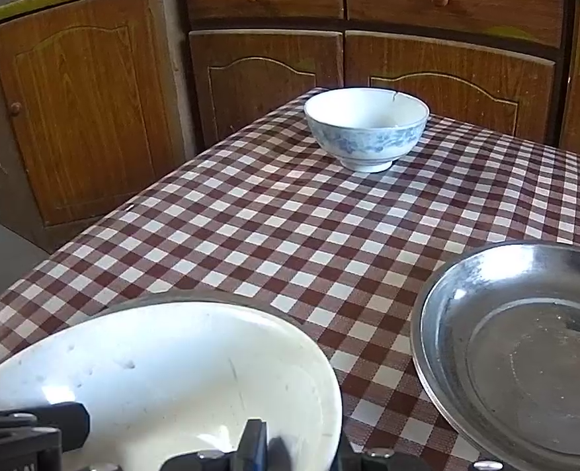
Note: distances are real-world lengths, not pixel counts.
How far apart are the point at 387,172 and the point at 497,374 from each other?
0.922 ft

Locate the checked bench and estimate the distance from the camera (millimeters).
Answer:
[259,241], 413 millimeters

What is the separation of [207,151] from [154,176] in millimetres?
645

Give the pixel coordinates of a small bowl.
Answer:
(366, 127)

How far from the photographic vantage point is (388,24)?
77.1 centimetres

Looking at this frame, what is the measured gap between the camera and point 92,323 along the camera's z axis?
0.597 ft

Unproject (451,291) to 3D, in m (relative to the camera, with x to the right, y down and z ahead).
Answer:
(0.108, 0.035, 0.315)

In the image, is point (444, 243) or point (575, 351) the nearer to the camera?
point (575, 351)

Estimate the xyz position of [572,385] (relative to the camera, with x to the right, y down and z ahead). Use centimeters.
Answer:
(17.6, 8.7, 25.8)

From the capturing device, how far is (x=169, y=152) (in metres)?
1.141

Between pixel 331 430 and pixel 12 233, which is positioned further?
pixel 12 233

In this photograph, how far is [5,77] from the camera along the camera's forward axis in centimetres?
95.0

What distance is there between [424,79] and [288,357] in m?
0.737

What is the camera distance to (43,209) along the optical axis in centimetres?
114.5

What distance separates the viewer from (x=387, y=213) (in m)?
0.439

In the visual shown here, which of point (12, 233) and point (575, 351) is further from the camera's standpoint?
point (12, 233)

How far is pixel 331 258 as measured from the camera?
1.272ft

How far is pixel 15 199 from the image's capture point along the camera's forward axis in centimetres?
123.2

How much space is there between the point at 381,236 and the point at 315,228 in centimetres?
5.8
